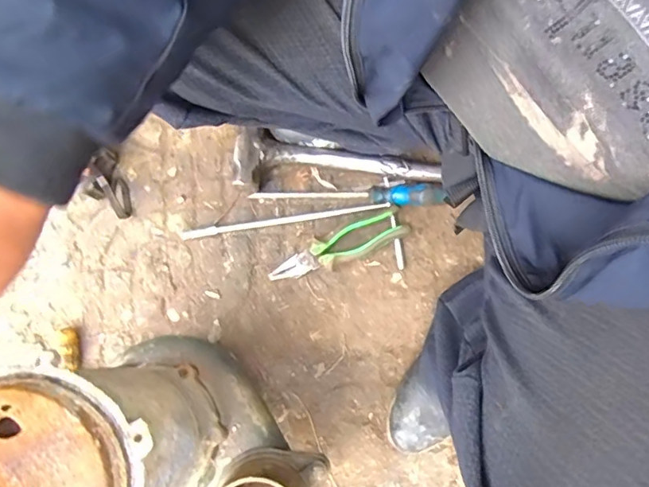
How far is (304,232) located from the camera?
0.746 m

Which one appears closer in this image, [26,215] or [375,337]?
[26,215]

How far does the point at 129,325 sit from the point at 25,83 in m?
0.530

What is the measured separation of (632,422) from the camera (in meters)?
0.257

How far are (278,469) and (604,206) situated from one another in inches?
16.21

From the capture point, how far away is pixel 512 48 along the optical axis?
0.856 ft

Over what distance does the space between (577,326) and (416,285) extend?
0.423m

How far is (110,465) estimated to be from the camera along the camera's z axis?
0.340 meters

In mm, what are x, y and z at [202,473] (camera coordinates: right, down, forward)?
(-130, 246, 572)

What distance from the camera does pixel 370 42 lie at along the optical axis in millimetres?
273

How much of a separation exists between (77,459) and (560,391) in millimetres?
291

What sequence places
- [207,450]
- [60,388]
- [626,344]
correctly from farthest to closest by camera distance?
[207,450] > [60,388] > [626,344]

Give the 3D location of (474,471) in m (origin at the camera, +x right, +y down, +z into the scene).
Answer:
(0.088, 0.134, 0.307)

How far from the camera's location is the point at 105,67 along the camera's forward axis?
268 millimetres

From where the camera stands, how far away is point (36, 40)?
0.837 ft

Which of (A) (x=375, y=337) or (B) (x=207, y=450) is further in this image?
(A) (x=375, y=337)

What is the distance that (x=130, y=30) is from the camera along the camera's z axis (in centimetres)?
27.2

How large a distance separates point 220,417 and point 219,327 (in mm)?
167

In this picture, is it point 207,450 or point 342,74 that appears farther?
point 207,450

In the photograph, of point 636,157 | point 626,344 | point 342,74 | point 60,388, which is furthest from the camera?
point 342,74

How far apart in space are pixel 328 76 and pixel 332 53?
20 millimetres

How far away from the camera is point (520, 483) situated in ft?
0.904

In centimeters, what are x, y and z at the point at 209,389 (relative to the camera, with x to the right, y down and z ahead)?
(-12.7, 16.2, 59.3)
